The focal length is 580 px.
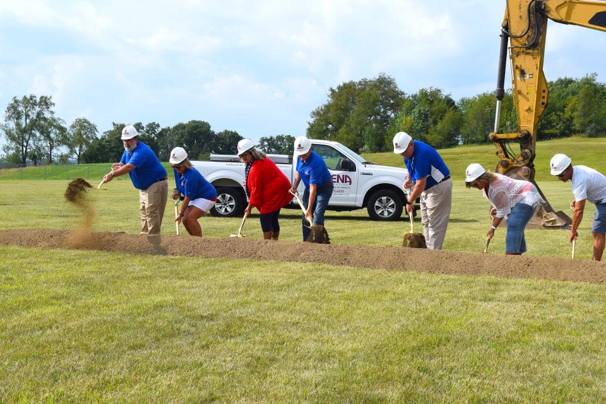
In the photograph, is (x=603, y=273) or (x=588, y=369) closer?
(x=588, y=369)

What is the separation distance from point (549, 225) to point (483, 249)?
11.8ft

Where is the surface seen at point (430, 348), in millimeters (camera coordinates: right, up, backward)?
(923, -1065, -4184)

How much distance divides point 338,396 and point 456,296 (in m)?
2.83

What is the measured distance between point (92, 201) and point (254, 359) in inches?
232

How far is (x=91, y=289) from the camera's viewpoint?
5.93m

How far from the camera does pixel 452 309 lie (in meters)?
5.29

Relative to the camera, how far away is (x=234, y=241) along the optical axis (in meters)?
8.34

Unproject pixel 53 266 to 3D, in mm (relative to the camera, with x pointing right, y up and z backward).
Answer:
(-3094, -794, -7148)

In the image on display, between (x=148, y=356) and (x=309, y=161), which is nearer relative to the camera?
(x=148, y=356)

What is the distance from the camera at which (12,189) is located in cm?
3111

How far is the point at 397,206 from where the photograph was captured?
14.7 m

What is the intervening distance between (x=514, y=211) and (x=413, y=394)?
4.63 meters

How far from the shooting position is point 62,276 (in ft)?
21.3

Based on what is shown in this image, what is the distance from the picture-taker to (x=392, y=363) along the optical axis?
3.88 m

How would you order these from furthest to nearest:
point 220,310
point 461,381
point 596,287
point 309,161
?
point 309,161, point 596,287, point 220,310, point 461,381

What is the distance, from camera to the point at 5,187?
33875 millimetres

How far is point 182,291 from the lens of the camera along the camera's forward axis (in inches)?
232

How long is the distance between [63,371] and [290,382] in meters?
1.45

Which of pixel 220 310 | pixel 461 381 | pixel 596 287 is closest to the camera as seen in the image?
pixel 461 381

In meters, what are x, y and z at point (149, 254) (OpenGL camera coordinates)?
(-2.14, -0.74, -8.06)

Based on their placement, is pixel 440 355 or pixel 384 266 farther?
pixel 384 266

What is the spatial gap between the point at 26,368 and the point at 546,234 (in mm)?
10414
